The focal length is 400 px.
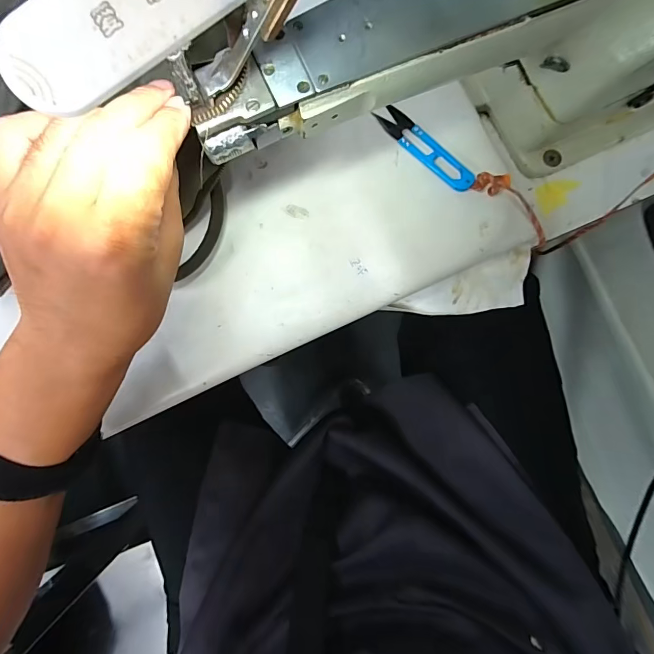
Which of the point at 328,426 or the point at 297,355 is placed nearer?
the point at 328,426

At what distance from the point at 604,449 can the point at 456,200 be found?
641 mm

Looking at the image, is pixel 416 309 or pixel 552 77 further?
pixel 416 309

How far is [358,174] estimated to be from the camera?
1.095 feet

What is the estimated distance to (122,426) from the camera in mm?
323

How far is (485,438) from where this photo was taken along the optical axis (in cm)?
45.4

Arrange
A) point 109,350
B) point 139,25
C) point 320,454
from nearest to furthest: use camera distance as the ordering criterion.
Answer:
point 139,25, point 109,350, point 320,454

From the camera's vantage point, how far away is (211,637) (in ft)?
1.345

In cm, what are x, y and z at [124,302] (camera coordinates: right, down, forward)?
(-8.7, -1.1, 16.4)

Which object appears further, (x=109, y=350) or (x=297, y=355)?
(x=297, y=355)

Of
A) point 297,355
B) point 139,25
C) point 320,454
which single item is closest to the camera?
point 139,25

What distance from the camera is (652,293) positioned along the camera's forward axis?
22.77 inches

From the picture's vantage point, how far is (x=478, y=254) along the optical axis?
334 mm

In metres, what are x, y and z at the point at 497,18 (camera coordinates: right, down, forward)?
(0.088, -0.162, 0.202)

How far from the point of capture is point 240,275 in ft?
1.078

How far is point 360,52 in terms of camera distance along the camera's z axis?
0.197 meters

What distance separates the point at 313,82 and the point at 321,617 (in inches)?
16.14

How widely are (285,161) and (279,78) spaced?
0.458 feet

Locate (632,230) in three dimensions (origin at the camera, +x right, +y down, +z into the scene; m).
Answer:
(0.406, -0.134, 0.568)

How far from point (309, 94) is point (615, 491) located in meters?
0.879

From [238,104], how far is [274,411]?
100.0 centimetres

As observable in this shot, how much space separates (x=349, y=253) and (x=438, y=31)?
0.167 m

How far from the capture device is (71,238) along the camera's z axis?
13.7 cm
